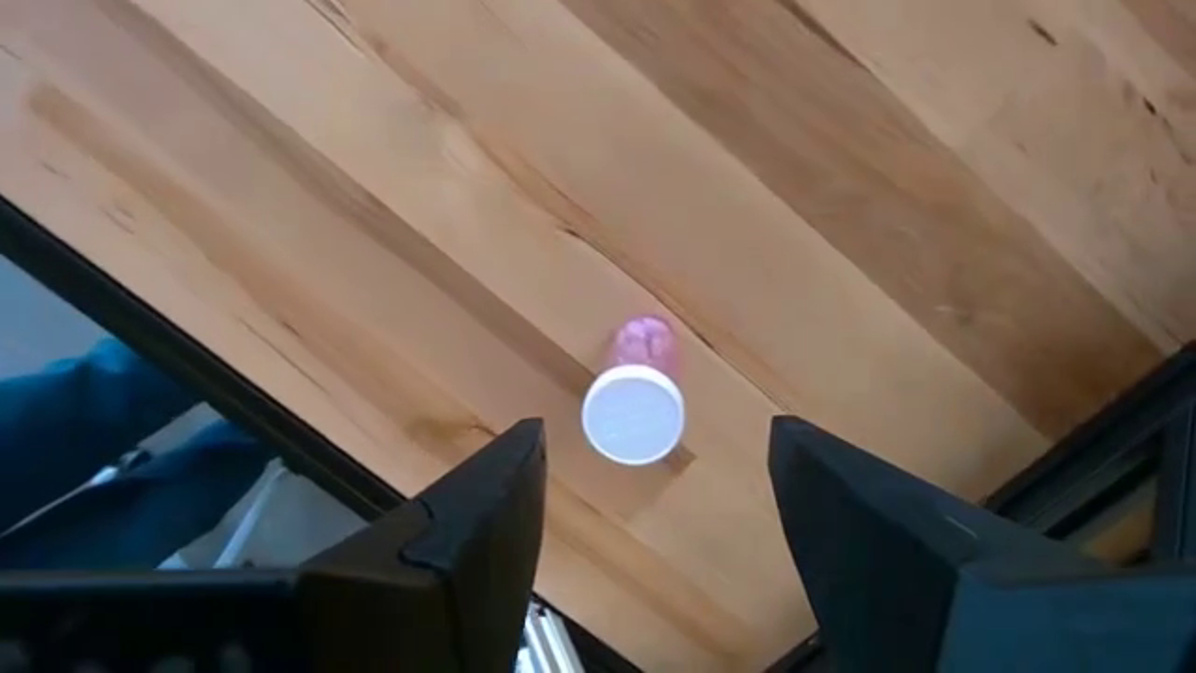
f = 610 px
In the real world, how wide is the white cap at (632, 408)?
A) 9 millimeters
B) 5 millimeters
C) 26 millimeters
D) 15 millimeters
C
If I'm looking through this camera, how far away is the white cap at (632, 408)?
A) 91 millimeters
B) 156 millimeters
B
